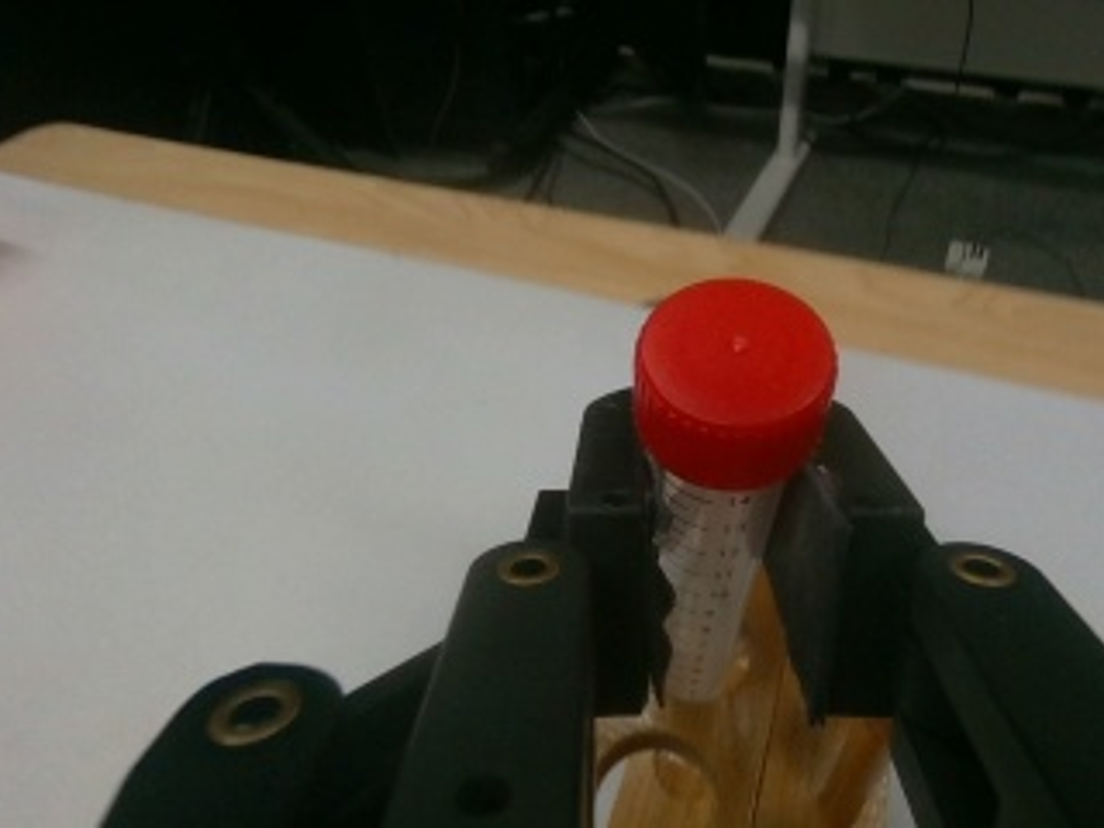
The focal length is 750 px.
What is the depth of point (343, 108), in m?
1.510
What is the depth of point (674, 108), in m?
1.928
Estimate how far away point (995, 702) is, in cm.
5.3
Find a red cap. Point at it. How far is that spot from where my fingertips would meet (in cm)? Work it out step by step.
Where the fingertips would meet: pixel (696, 457), depth ≈ 11.2 cm
Red cap: pixel (736, 353), depth ≈ 7.8 cm
Ahead = object depth − fingertip depth = 7.8 − 11.2 = -3.4 cm
Right of the fingertips ≈ 0.2 cm
Down from the fingertips ≈ -1.3 cm
Total distance = √(ahead² + right² + down²) = √((-3.4)² + 0.2² + (-1.3)²) = 3.6 cm
